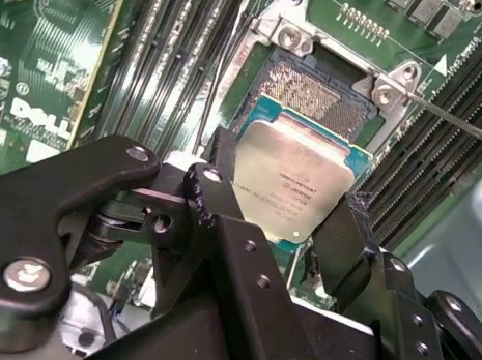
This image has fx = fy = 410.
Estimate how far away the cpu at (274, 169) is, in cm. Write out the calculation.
Real span ≈ 4.2 cm
Edges: (236, 147), (335, 206)
Span in pixels = √((335 − 236)² + (206 − 147)²) = 115 px
Distance from the camera = focal length × real span ÷ span in pixels = 410 × 4.2 ÷ 115 = 15.0 cm
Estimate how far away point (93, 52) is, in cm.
16.6
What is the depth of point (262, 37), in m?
0.16
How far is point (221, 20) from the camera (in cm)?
15.7
